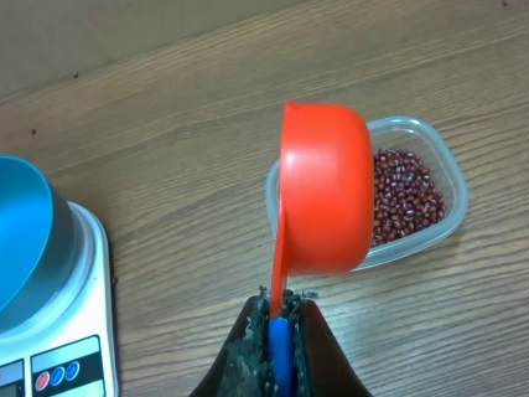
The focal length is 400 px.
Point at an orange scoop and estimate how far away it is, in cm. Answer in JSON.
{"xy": [325, 227], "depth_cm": 9.1}
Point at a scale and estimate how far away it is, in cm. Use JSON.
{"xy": [50, 359], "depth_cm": 36.2}
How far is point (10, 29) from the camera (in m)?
0.494
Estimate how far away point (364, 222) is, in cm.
9.4
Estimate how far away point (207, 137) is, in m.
0.477
